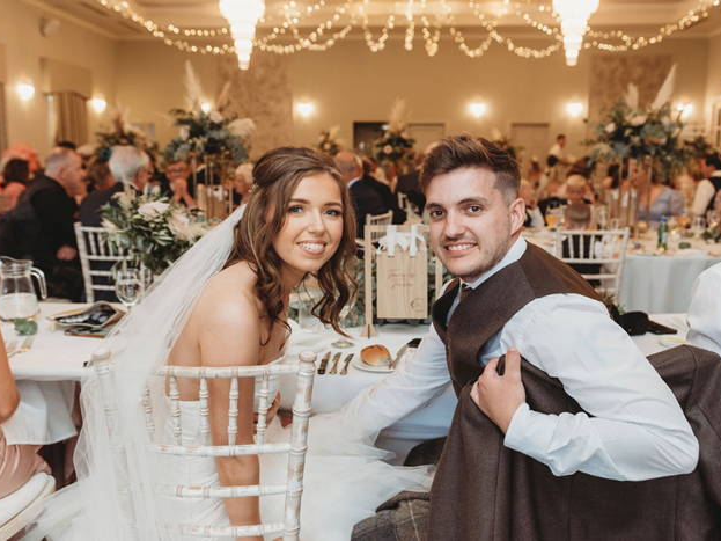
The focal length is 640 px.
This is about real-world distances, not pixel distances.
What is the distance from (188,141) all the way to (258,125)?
8007 mm

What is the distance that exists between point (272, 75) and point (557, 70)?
216 inches

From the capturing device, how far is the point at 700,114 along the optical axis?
1203cm

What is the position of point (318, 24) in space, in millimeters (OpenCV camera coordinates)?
(-727, -4274, 11152)

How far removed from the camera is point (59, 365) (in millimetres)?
2031

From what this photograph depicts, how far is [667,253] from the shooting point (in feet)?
15.3

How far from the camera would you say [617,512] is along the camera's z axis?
1.27m

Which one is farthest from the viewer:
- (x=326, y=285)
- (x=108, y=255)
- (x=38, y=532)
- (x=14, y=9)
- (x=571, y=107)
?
(x=571, y=107)

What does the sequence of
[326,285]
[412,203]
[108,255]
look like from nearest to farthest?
[326,285] → [108,255] → [412,203]

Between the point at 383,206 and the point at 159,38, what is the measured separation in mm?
8255

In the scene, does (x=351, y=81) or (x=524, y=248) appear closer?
(x=524, y=248)

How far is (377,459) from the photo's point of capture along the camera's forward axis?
5.97 feet

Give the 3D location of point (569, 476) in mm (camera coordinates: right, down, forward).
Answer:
(414, 407, 1268)

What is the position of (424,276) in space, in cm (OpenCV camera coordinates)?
(22, 2, 220)

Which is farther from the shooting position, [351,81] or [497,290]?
[351,81]

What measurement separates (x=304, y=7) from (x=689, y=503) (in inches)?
408

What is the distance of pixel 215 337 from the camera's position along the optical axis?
1.45m

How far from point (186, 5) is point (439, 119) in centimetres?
504

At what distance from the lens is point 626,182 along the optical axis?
554 cm

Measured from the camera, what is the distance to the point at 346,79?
12530 millimetres

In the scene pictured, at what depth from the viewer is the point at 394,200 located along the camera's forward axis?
707 cm

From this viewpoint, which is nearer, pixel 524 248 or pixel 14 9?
pixel 524 248

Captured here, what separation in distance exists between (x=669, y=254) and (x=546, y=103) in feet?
27.6
